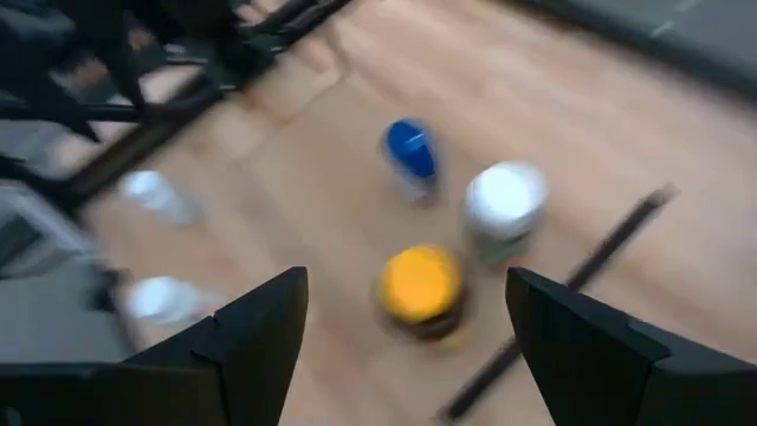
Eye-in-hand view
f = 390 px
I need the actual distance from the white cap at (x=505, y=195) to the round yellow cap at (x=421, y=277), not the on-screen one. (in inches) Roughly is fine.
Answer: 4 inches
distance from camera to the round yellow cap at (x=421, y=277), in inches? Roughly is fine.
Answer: Approximately 10 inches.
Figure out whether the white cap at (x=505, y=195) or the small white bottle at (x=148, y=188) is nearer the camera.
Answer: The white cap, I think.
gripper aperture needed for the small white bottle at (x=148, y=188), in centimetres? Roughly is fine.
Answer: About 4 centimetres across.
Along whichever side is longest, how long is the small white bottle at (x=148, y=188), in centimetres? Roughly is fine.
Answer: I'd say 10 centimetres.
